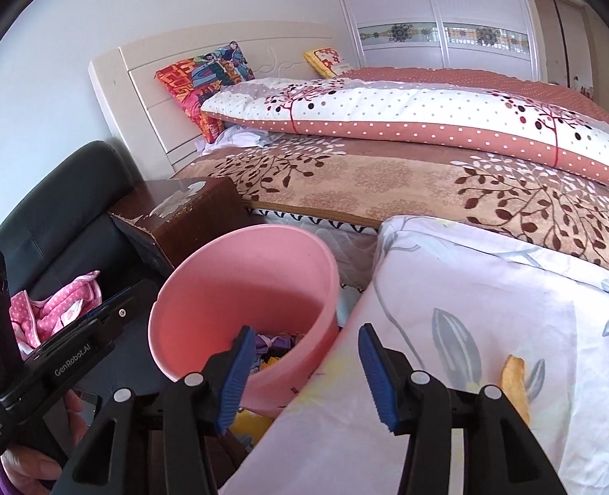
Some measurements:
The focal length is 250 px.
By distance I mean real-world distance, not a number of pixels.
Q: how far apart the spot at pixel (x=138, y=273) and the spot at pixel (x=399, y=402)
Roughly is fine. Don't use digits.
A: Seventy-eight centimetres
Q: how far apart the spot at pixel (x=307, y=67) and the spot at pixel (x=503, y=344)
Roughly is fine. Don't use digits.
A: One hundred sixty-eight centimetres
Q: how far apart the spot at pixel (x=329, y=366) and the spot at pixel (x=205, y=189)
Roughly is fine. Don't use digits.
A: Thirty-six centimetres
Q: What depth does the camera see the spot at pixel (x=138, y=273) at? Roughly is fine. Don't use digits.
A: Sixty-four centimetres
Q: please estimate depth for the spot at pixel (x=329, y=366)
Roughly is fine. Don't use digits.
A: Nineteen centimetres
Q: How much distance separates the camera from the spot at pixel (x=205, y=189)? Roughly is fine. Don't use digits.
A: Forty-two centimetres
